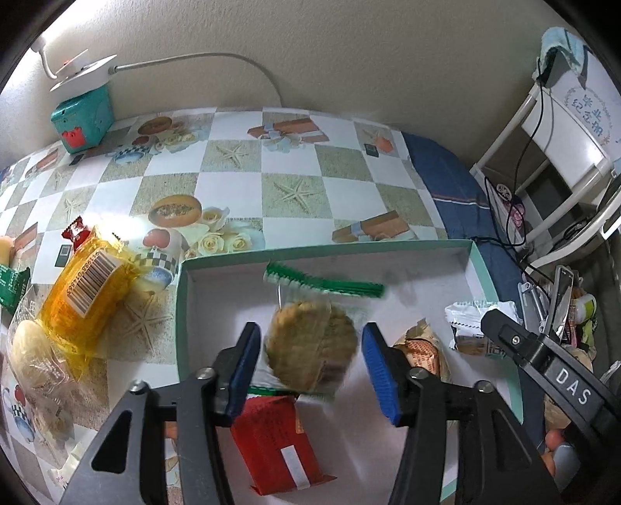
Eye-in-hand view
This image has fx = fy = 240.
Could you estimate how far the tray seen at (481, 268) is from the camera? Answer in a sentence. Answer: It's roughly 21.8 cm from the lens.
Looking at this photo, is the point at (163, 155) farther from the camera than the blurred cookie packet seen at (311, 346)? Answer: Yes
What's the distance from my viewpoint to the point at (407, 255)? Tell me briefly. Answer: 21.3 cm.
depth from camera for the point at (296, 385)
Answer in a sentence. Answer: Its depth is about 11.0 cm.
Tell me whether the point at (293, 129) is closer to the camera than the point at (357, 289). Answer: No
Does the point at (179, 375) lie beyond 20 cm of the camera? Answer: No
Are the camera and the point at (420, 231) less than 12 cm apart? Answer: No
Distance between the blurred cookie packet seen at (311, 346) and the tray seen at (481, 268) please
Tell me briefly. Answer: Around 22.5 cm, point to point.
